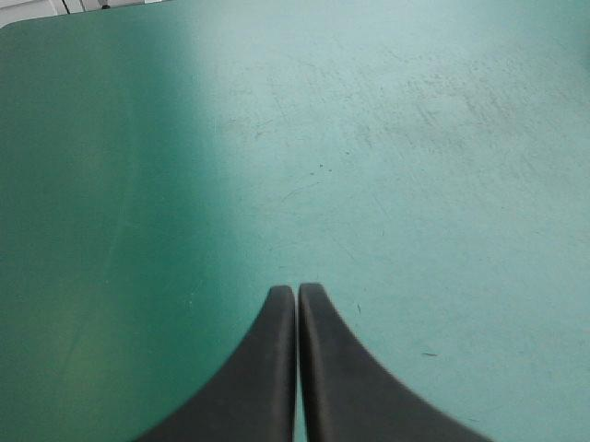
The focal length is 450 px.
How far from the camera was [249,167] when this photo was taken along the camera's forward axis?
0.404 meters

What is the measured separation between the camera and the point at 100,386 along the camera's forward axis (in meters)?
0.268

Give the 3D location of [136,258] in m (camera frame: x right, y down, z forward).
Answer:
(-0.113, 0.044, 0.335)

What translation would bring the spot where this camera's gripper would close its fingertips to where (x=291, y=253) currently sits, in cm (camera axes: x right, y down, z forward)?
(-0.1, 0.9, 21.5)

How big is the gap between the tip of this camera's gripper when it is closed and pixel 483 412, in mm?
191

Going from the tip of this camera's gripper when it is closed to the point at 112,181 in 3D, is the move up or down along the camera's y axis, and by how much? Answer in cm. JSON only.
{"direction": "up", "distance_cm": 4.6}

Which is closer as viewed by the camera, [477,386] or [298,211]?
[477,386]

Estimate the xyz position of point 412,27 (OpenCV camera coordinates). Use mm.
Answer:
(156, -222, 593)

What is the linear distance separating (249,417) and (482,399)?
24.0 centimetres

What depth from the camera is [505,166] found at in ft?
1.304

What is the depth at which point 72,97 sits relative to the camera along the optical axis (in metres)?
0.489

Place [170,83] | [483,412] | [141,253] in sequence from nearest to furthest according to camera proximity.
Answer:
[483,412] → [141,253] → [170,83]

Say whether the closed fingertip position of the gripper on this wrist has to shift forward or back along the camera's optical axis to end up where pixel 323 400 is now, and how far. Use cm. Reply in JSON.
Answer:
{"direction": "back", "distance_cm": 5.2}

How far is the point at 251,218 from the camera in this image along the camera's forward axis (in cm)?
36.0

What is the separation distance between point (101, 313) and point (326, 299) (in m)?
0.244

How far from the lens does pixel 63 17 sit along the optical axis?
632mm

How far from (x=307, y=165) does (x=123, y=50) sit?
31.2cm

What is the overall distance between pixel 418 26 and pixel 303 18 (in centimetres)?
15.2

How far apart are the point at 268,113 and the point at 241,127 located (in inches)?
1.34

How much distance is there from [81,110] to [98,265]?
0.698 ft

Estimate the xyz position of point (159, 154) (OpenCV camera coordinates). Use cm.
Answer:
(-12.1, -4.1, 42.0)

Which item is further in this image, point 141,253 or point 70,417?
point 141,253

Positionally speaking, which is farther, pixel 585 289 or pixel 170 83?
pixel 170 83

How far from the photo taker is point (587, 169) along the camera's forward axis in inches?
15.35

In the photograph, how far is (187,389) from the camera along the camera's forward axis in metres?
0.265

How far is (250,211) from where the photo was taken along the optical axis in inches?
14.41

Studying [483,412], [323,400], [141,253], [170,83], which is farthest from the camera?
[170,83]
